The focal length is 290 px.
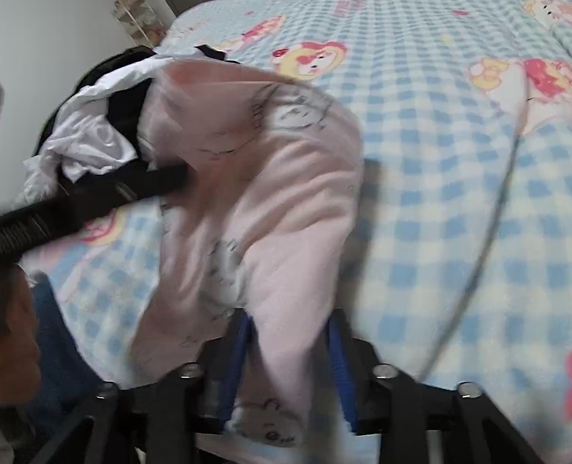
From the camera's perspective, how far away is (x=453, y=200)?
0.148m

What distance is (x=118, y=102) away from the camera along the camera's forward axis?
31.6 centimetres

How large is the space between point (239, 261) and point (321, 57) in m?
0.327

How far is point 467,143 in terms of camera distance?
17.0cm

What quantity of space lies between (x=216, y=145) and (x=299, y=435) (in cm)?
14.8

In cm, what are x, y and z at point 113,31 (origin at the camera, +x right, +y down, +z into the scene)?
(-153.3, -183.0, 175.6)

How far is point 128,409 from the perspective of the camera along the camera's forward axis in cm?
6.4

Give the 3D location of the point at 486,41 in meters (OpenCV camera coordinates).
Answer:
(0.270, -0.262, 0.251)

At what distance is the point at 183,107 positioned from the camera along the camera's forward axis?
5.05 inches

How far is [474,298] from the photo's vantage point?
11.5cm

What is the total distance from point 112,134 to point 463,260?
1.253 feet

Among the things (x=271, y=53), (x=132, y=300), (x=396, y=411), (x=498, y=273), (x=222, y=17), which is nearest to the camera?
(x=396, y=411)

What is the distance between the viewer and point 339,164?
0.148m

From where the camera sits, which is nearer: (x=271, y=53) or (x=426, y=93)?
(x=426, y=93)

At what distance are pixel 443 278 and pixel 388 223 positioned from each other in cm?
4.7

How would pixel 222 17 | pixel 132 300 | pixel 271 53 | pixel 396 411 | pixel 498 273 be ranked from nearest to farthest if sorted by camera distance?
1. pixel 396 411
2. pixel 498 273
3. pixel 132 300
4. pixel 271 53
5. pixel 222 17

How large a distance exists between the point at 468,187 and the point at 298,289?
0.122 meters

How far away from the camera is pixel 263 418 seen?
10.6 cm

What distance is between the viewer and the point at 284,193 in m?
0.141

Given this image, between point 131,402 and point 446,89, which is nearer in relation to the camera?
point 131,402

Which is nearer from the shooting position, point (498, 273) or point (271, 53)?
point (498, 273)

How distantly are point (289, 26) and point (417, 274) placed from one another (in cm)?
57.7

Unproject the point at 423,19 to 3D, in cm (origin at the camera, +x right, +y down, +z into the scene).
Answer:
(22.8, -35.8, 33.9)
